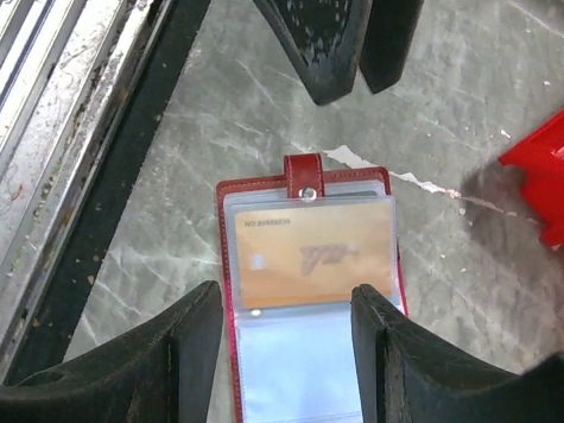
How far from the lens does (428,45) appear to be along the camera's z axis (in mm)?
305

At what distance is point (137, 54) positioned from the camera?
0.309 m

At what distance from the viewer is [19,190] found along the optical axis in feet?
0.933

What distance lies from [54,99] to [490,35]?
28.3 centimetres

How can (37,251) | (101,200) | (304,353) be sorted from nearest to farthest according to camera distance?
(304,353) → (37,251) → (101,200)

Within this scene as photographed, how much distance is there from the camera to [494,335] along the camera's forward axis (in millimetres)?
266

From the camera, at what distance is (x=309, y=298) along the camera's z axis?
25.9 cm

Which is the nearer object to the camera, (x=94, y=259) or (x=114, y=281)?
(x=114, y=281)

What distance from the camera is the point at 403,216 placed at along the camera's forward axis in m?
0.281

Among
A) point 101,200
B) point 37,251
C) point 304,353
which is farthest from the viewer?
point 101,200

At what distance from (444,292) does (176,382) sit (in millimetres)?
211

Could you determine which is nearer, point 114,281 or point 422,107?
point 114,281

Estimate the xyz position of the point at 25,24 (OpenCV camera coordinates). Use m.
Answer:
(-0.162, -0.118, 0.306)

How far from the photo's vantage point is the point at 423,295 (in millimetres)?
271

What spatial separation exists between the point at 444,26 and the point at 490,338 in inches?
7.93

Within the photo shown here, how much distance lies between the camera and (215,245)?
278 millimetres

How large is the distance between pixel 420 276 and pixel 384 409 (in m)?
0.195

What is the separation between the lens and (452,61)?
30.3 centimetres

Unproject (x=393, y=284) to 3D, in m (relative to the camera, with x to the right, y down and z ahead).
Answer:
(0.064, 0.042, 0.262)

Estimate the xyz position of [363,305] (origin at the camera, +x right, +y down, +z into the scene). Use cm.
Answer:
(2.1, 2.4, 11.8)

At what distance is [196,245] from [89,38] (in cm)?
15.0

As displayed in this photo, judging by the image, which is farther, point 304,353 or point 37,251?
point 37,251
